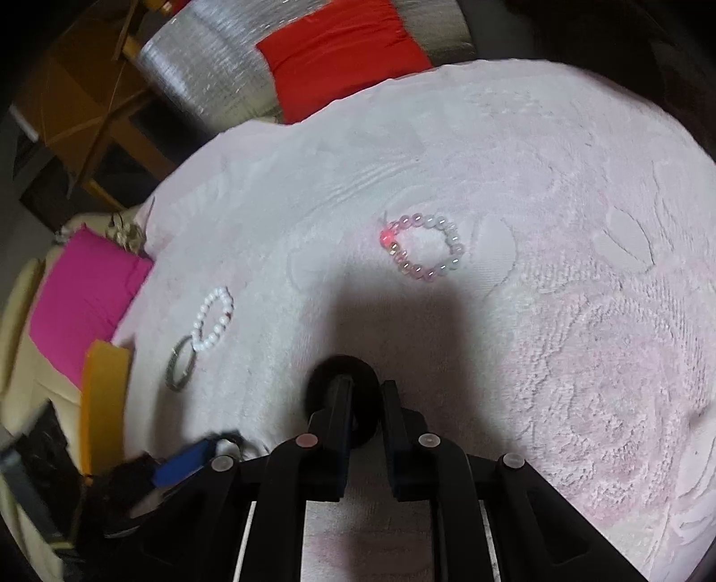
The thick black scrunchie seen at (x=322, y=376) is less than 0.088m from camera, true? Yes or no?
No.

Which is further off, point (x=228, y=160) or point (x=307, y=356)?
point (x=228, y=160)

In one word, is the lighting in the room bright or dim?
Dim

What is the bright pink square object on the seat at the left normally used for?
It is a cushion used for comfort or support when sitting or leaning back.

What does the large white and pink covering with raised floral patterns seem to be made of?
Textured fabric

